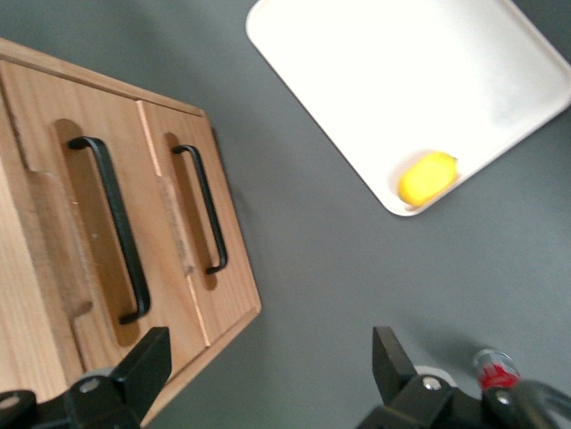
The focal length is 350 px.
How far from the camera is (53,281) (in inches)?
10.21

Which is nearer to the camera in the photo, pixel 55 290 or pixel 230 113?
pixel 55 290

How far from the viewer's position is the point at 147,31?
57.9 cm

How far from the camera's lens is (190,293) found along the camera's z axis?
1.351 feet

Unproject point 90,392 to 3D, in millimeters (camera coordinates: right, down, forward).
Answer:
(-55, 49, 93)

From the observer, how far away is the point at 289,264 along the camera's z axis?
560mm

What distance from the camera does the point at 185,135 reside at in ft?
1.58

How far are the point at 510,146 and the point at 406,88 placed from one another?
0.15 m

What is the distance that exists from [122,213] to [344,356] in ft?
1.35

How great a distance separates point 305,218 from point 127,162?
0.27 m

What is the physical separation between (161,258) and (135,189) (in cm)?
8.0

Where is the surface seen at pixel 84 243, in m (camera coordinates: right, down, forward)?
(-0.175, 0.024, 0.291)

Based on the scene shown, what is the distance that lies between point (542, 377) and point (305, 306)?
341 millimetres

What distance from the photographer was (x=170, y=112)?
1.522 feet

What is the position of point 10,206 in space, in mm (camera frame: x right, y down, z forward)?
(-205, -6, 249)

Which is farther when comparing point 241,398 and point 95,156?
point 241,398

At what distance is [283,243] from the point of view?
0.56m

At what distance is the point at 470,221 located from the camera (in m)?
0.47

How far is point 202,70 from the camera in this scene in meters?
0.56

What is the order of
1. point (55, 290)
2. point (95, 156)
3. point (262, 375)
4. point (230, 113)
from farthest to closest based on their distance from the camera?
point (262, 375) → point (230, 113) → point (95, 156) → point (55, 290)

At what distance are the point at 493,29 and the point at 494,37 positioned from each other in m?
0.01

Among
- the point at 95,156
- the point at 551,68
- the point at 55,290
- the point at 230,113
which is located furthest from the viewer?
the point at 230,113

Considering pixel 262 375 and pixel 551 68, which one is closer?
pixel 551 68
